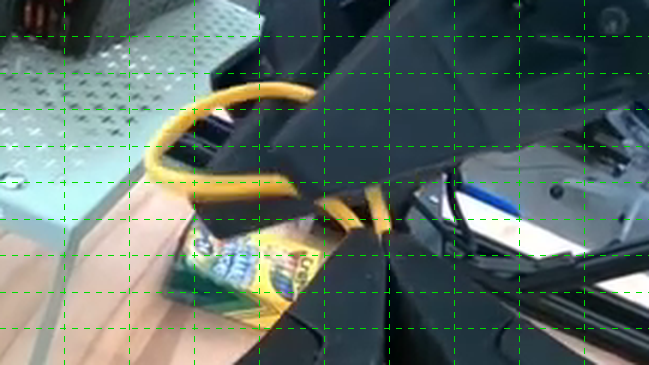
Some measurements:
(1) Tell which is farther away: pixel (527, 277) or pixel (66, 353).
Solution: Pixel (527, 277) is further.
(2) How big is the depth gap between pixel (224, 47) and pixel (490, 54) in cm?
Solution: 30.5 centimetres, approximately.
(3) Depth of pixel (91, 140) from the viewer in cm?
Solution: 28.2 centimetres.
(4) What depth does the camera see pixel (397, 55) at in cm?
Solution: Pixel (397, 55) sits about 11.7 centimetres away.
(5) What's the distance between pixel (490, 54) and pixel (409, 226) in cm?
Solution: It comes to 49.3 centimetres.
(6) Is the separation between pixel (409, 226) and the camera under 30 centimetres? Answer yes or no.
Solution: no
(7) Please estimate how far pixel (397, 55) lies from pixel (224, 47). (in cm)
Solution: They're about 32.9 centimetres apart.
